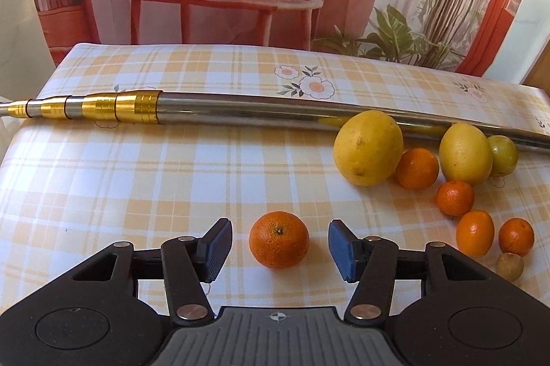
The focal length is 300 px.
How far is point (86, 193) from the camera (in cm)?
19.6
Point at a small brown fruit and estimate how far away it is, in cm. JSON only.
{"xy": [510, 266], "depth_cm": 17.7}
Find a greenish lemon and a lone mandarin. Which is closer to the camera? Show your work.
Greenish lemon: at (503, 156), depth ≈ 23.6 cm
Lone mandarin: at (279, 239), depth ≈ 17.0 cm
Depths: 17.0 < 23.6
Closer to the camera: lone mandarin
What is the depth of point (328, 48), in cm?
66.5
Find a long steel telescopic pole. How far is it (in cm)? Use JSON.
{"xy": [245, 111], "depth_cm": 24.3}
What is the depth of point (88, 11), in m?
0.532
